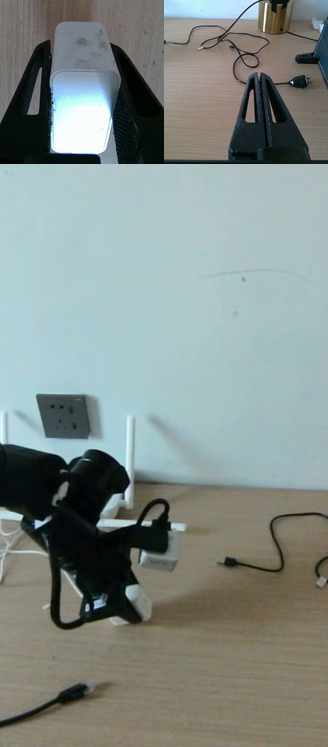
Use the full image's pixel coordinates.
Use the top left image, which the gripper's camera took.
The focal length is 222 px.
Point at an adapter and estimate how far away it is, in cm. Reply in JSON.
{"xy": [84, 83], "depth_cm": 9.6}
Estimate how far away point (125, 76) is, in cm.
10.7
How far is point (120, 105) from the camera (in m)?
0.095
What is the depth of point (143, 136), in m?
0.074
